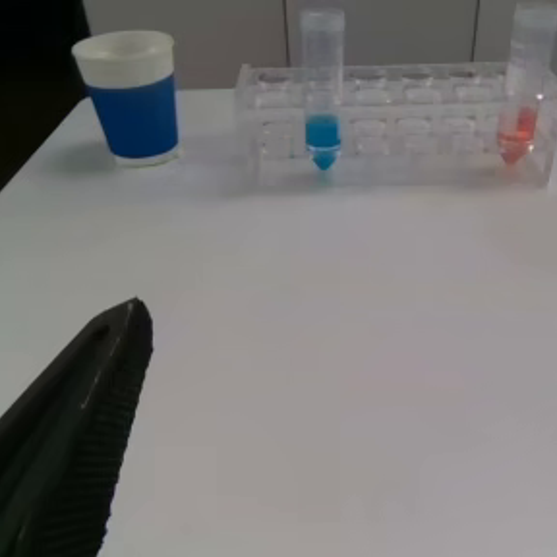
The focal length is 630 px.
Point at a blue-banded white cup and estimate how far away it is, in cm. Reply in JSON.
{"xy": [122, 58], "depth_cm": 46.3}
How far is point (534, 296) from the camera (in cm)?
37.7
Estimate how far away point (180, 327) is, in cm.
36.4
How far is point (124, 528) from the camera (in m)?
0.262
